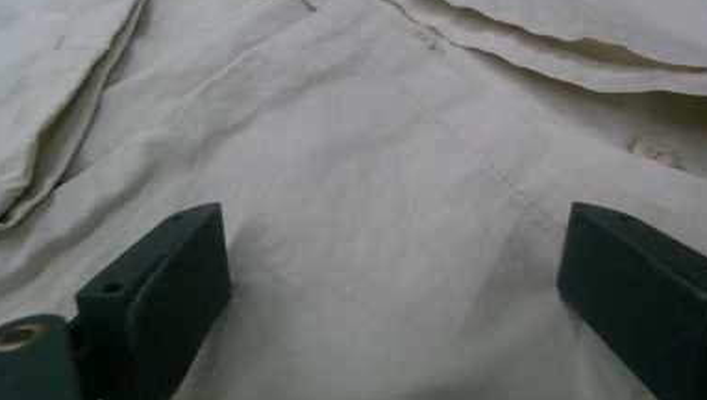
Operator: Checking: how far is the point at <223, 284> from my camera right now? Tell me briefly.
Robot: The camera sees the point at <223, 284> at a depth of 3.3 inches.
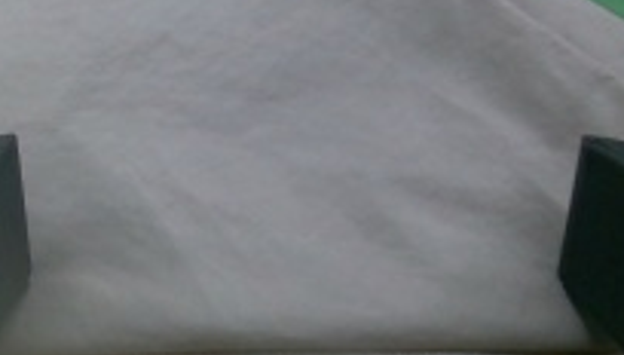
Operator: Checking: how far is the shirt near <230, 71> from my camera right now? Tell me briefly.
Robot: The camera sees the shirt near <230, 71> at a depth of 4.4 inches.
